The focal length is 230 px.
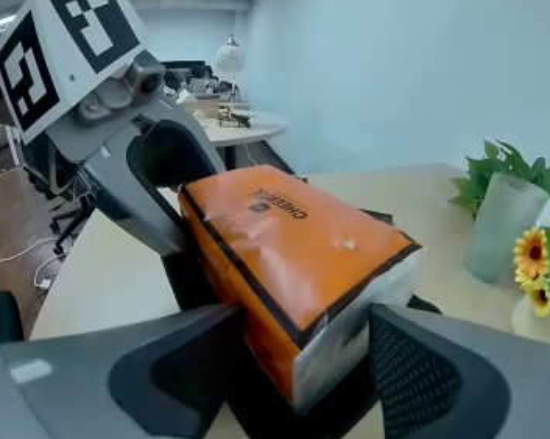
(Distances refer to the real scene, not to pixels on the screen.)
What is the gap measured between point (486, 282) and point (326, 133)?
164.6 cm

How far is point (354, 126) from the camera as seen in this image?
1364 mm

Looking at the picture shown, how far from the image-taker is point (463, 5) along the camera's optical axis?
491mm

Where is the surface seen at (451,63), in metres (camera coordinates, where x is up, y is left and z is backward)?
(0.607, -0.682, -0.643)

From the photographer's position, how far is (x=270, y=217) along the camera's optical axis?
120 millimetres

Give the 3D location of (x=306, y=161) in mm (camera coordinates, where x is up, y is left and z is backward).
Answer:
(540, -283, -2104)

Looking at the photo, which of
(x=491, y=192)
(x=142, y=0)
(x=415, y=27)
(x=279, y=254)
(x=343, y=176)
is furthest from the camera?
(x=142, y=0)

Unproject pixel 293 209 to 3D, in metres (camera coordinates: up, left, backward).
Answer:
(0.005, -0.010, -0.127)

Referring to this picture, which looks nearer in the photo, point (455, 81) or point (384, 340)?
point (384, 340)

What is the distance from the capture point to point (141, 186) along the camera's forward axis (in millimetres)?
137

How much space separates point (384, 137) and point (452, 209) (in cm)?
87.7

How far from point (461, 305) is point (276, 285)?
0.871 feet

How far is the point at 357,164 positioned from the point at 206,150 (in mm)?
1377

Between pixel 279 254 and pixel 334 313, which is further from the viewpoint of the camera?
pixel 279 254

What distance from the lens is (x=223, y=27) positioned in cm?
430.0

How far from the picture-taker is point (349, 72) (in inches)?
51.12

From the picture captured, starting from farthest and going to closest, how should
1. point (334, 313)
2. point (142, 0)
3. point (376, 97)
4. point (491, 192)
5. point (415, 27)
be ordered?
point (142, 0)
point (376, 97)
point (415, 27)
point (491, 192)
point (334, 313)

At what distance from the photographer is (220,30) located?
4333 millimetres

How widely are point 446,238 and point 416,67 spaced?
94.3 centimetres

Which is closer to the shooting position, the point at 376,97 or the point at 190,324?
the point at 190,324

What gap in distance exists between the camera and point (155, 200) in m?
0.141

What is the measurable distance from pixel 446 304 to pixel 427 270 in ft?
0.191

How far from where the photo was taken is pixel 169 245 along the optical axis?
0.142 meters
